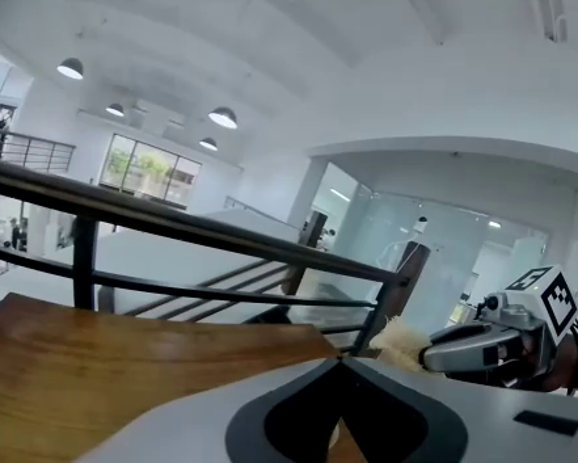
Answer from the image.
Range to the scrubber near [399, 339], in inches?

6.1 inches

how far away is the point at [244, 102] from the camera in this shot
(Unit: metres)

4.682 metres

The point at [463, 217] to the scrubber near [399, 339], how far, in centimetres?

351.5 centimetres

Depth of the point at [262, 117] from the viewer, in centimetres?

501.0 centimetres

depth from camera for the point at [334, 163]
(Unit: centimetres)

372.8 centimetres

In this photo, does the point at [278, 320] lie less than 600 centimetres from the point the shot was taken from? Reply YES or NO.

YES

